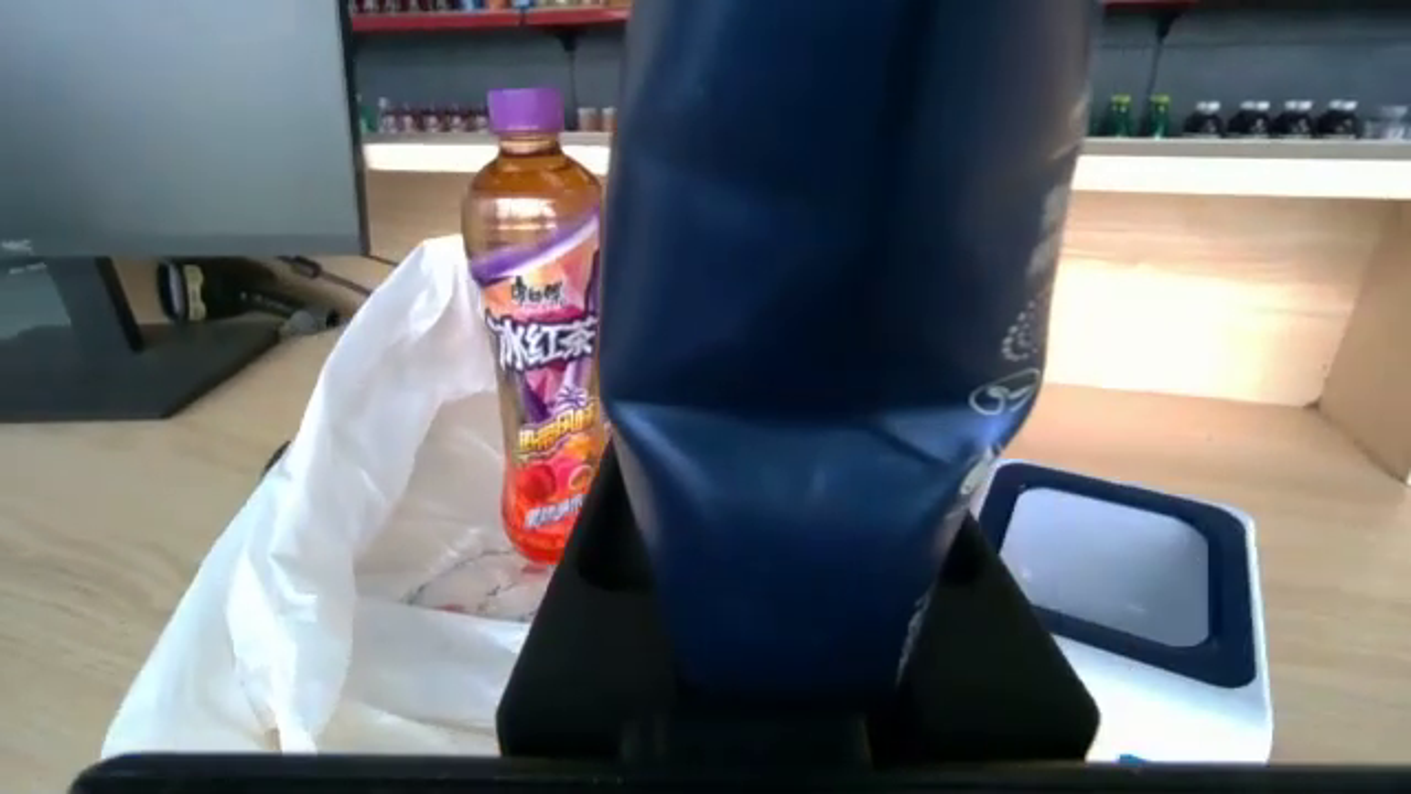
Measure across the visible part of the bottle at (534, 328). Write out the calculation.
Physical span ≈ 21.4 cm
Edges: (530, 89), (538, 560)
Span in pixels = √((538 − 530)² + (560 − 89)²) = 471 px
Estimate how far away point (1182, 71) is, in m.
1.586
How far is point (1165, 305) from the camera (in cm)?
51.1
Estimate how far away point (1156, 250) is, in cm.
49.6
